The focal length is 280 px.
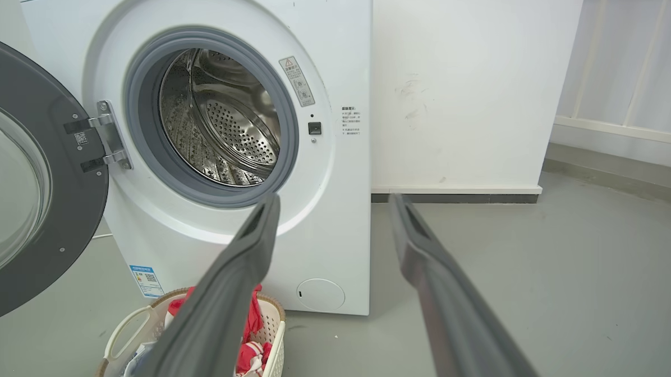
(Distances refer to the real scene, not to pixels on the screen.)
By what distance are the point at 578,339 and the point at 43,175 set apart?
1.10 m

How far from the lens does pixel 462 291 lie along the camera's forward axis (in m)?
0.07

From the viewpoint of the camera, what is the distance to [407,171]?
1.11 metres

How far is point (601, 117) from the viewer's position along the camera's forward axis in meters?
1.30

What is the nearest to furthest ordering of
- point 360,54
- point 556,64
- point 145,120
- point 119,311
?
point 360,54, point 145,120, point 119,311, point 556,64

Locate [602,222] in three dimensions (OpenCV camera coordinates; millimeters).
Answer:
(956, 123, 975)

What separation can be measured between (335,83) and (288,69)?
0.08 m

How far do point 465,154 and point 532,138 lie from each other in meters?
0.23

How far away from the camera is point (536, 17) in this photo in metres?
0.83

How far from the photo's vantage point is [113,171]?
0.56 meters

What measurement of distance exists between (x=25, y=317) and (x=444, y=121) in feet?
4.74

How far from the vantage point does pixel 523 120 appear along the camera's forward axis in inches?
38.51

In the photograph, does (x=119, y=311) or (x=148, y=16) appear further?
(x=119, y=311)

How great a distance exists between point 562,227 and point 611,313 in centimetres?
37.5

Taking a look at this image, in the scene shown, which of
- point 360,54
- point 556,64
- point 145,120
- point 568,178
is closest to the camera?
point 360,54

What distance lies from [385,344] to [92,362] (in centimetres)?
67.5

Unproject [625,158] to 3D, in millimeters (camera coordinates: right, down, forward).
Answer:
(1407, -147, 1310)

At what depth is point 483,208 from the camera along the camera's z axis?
1.10 meters

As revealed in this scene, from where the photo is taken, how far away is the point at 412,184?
1.14 metres

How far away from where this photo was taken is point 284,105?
469mm

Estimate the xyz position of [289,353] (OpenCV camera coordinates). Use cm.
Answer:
(-10.4, 37.2, 61.6)

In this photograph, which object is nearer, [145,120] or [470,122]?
[145,120]

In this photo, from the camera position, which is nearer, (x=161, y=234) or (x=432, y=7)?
(x=161, y=234)
